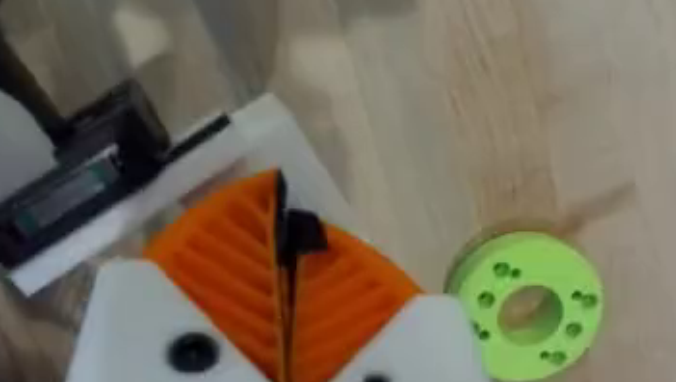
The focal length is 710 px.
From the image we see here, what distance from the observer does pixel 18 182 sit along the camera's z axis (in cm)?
16.7

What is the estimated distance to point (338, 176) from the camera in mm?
387

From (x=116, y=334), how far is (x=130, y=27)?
24.2cm

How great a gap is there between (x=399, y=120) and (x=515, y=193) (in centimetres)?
8.1

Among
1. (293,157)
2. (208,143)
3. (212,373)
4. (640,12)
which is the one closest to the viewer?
(212,373)

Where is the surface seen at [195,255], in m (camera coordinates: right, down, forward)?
(-0.034, 0.015, 0.164)

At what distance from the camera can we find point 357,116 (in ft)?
1.245

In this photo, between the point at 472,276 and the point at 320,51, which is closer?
the point at 320,51

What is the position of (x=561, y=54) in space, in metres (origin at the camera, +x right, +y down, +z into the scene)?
(0.119, -0.073, 0.390)

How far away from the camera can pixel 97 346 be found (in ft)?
0.444

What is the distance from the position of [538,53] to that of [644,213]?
0.118 metres

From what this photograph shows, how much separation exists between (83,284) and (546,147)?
0.879ft

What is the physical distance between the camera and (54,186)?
6.75 inches

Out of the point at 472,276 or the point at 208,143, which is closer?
the point at 208,143

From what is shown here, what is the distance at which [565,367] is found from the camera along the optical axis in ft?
1.470

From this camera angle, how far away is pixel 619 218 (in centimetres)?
42.5

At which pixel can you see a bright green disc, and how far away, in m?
(526, 307), 0.427 m

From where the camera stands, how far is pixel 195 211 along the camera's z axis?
17.5 centimetres
